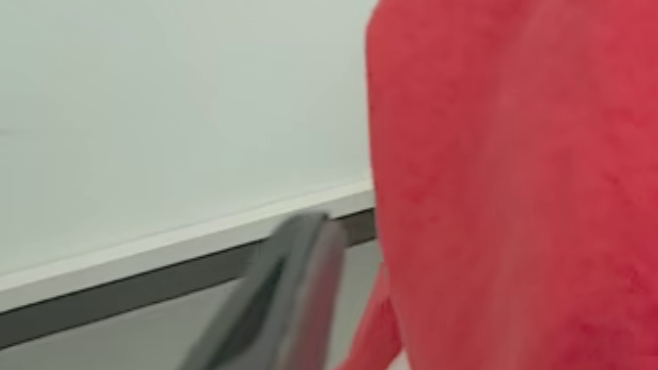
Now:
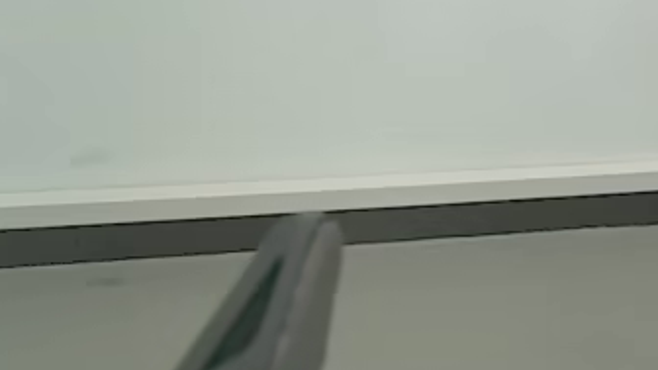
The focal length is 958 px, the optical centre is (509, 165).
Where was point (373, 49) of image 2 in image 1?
[6, 142]
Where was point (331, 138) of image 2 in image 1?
out of view
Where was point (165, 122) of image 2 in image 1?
out of view
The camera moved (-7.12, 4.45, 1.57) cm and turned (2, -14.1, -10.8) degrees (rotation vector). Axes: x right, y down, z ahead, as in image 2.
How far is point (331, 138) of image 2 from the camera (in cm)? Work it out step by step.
In image 1: out of view, so can't triangulate
Depth ≈ 75.9 cm
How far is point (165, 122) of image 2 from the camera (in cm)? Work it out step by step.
In image 1: out of view, so can't triangulate
Depth ≈ 71.0 cm
